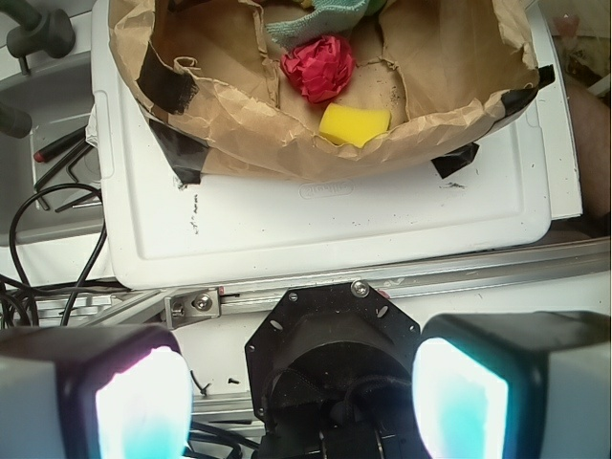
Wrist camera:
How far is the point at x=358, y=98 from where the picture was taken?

Approximately 280mm.

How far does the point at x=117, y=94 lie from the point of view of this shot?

Approximately 291mm.

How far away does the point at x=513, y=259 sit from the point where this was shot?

Approximately 284mm.

